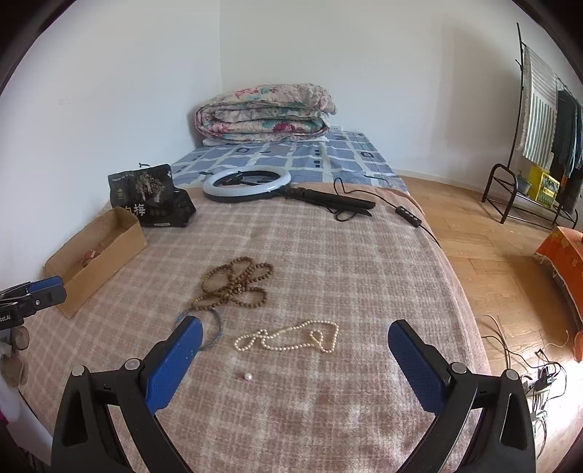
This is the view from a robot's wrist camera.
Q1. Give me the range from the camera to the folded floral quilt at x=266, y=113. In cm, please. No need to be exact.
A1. 100

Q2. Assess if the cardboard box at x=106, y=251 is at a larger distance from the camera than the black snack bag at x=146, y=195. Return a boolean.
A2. False

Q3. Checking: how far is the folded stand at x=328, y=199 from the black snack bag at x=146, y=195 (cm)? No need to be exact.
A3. 42

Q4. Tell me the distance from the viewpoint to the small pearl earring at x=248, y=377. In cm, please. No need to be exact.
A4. 22

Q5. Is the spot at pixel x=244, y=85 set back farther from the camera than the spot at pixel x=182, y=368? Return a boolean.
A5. True

